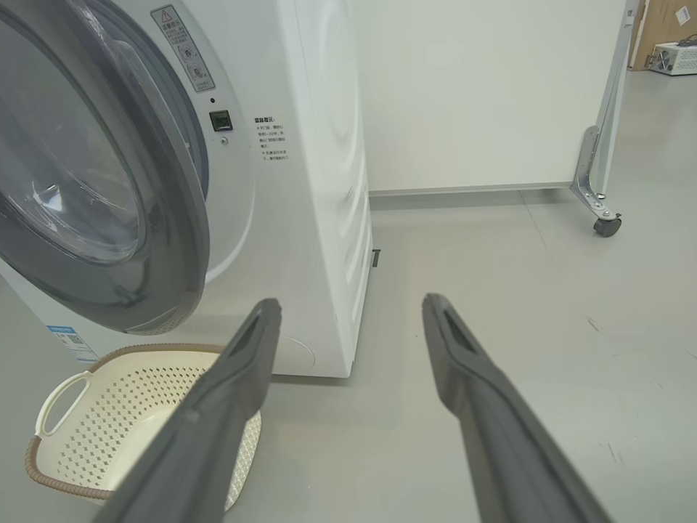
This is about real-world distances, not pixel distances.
The distance from the point at <279, 118> to the point at <533, 131> is 84 cm.
Measured point to point, the point at <416, 293> and the point at <342, 142> are 41 cm apart.
The photo places the point at <279, 118> at a depth of 37 cm.
In the real scene, the point at <103, 395> and the point at <236, 234> are separated by 37 cm, point to point.
